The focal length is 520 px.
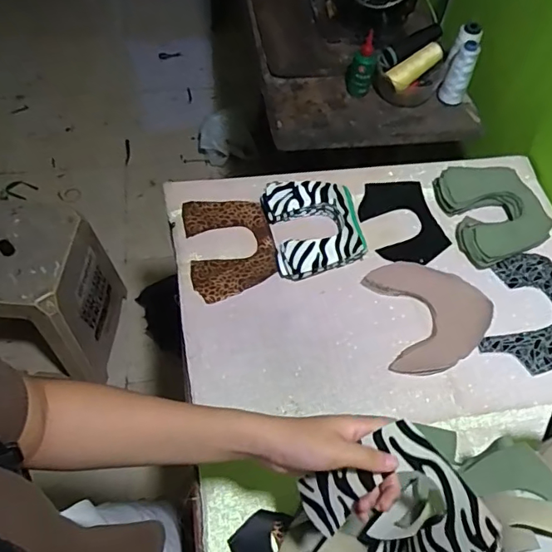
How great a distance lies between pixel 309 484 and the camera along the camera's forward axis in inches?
17.96

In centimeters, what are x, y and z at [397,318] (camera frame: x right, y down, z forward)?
(16.6, 5.8, 70.9)

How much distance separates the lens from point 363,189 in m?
0.822

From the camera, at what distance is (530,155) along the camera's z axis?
872mm

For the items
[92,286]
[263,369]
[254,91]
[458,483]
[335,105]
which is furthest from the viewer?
[254,91]

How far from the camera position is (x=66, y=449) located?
0.413 metres

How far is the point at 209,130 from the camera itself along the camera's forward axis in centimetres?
167.9

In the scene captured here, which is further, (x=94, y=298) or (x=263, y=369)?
(x=94, y=298)

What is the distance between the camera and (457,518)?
0.426 meters

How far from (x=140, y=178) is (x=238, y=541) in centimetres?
153.3

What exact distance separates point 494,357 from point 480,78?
560 millimetres

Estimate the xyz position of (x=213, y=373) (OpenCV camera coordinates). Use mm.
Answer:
(-79, 123, 657)

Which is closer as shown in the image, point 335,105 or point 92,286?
point 335,105

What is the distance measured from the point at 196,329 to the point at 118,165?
4.578ft

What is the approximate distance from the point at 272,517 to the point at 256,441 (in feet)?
0.616

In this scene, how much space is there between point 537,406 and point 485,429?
0.079m

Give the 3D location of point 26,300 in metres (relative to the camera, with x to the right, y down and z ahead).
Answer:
(-0.506, 0.050, 1.053)

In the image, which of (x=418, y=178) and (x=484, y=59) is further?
(x=484, y=59)

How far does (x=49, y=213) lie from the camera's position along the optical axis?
1168 mm

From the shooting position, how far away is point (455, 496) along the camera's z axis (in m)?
0.424

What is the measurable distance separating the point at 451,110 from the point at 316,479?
2.462 ft

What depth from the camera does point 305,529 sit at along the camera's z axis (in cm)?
55.2

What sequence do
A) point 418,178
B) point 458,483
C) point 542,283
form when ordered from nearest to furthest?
point 458,483 < point 542,283 < point 418,178
